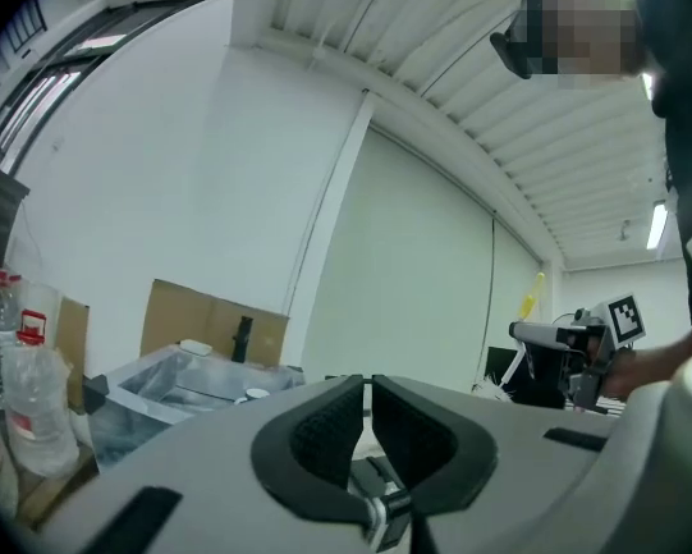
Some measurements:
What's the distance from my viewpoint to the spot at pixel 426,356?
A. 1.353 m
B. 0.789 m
A
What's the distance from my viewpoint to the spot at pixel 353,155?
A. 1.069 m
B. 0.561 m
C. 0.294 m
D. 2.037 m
A
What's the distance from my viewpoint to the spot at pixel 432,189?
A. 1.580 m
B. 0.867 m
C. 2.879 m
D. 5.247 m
A
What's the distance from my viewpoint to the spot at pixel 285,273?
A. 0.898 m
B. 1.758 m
A
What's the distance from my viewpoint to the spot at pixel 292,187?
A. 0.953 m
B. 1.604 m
A
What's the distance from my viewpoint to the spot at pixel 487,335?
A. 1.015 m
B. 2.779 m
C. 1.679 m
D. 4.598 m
C
